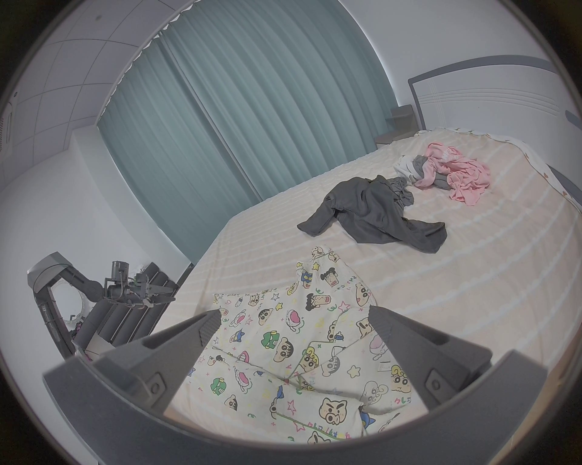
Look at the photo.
closest to cam between the surface at (202,248) and the surface at (283,374)?
1) the surface at (202,248)
2) the surface at (283,374)

2) the surface at (283,374)

How much is the distance from the surface at (283,374) to the surface at (159,137)?
1) 51.7 cm
2) 225.4 cm
3) 107.9 cm

2) 225.4 cm

Need depth of the surface at (299,240) from the camera.
1) 61.9 cm
2) 20.9 cm
3) 36.0 cm
4) 12.2 cm

1) 61.9 cm

